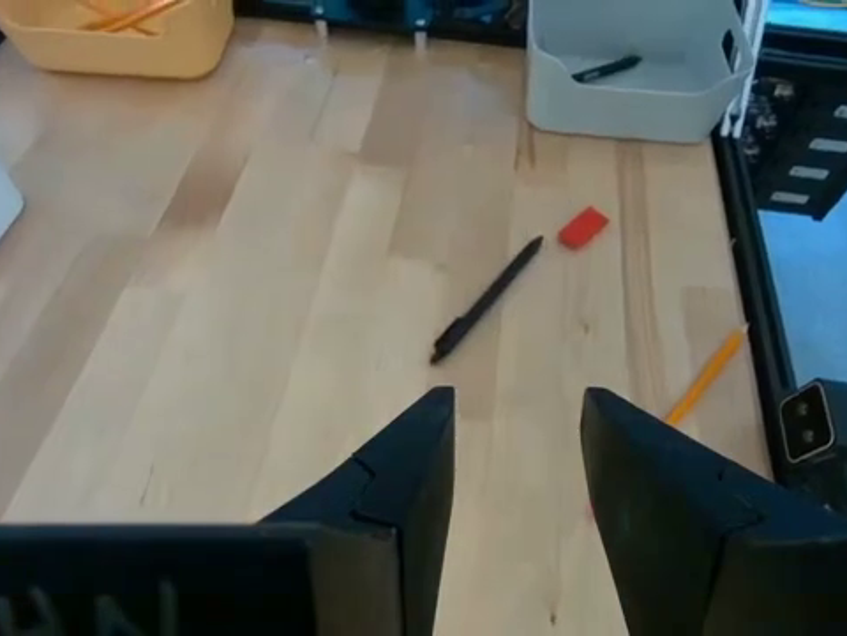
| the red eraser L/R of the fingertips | Right |
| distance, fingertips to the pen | 32.8 centimeters |
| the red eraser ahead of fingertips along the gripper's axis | 38.3 centimeters |
